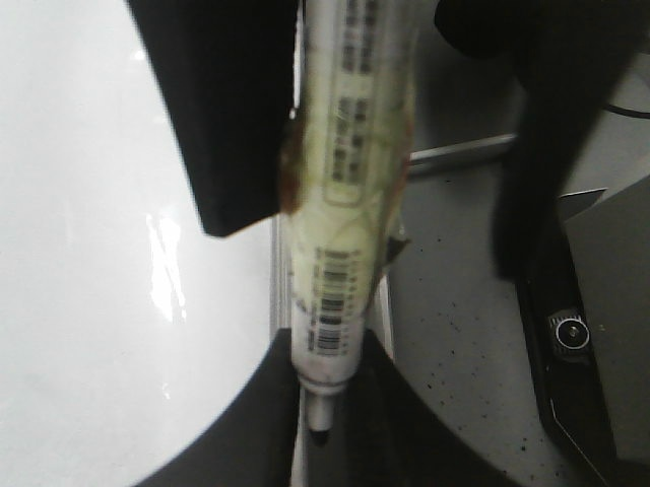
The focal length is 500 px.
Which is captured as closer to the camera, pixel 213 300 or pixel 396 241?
pixel 396 241

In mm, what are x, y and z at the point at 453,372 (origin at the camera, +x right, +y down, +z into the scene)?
(266, 311, 1045)

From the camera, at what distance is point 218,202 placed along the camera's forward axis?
84 mm

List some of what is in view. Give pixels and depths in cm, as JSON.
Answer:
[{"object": "white-barrelled marker", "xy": [344, 202], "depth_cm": 7.0}]

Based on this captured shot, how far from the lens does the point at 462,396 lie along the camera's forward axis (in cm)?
102.6

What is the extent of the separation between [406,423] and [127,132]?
0.797ft

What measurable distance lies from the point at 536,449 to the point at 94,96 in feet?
3.255

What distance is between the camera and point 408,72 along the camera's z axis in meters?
0.067

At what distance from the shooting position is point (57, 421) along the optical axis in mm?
215

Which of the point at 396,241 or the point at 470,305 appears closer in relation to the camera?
the point at 396,241

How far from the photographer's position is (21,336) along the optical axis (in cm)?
21.9

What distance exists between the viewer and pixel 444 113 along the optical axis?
4.064 feet

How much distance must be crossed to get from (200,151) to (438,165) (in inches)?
45.71

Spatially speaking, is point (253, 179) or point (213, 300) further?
point (213, 300)

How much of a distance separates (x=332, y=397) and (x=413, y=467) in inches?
1.10

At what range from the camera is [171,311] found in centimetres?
25.3

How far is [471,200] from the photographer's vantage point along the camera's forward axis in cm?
117.0

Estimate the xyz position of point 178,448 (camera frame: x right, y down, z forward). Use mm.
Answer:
(-68, 104, 234)
